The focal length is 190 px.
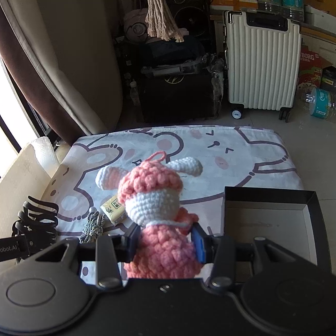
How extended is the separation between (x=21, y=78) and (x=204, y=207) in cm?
62.7

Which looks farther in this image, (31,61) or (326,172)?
(326,172)

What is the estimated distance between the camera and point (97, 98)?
2.266 feet

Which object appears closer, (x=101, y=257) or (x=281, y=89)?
(x=101, y=257)

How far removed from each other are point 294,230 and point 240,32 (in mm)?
756

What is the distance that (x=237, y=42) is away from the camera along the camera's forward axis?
2.148 feet

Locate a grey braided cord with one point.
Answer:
(93, 227)

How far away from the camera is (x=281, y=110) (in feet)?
2.73

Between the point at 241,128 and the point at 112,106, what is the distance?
598mm

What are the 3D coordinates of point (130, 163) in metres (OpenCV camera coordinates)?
(-0.103, -0.012, 0.529)

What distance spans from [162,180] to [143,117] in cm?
86.7

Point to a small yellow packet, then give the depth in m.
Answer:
(112, 211), 0.395 m

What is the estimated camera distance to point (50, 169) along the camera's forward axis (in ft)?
1.89

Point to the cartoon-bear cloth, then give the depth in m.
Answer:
[253, 165], 0.461 m

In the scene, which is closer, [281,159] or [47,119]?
[281,159]

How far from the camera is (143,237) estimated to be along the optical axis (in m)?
0.12

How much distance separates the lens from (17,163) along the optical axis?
0.43 metres

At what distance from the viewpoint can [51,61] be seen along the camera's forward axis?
0.41 metres

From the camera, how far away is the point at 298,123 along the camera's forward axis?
83.7 cm

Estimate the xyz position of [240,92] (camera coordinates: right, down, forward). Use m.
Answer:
(0.347, -0.365, 0.826)
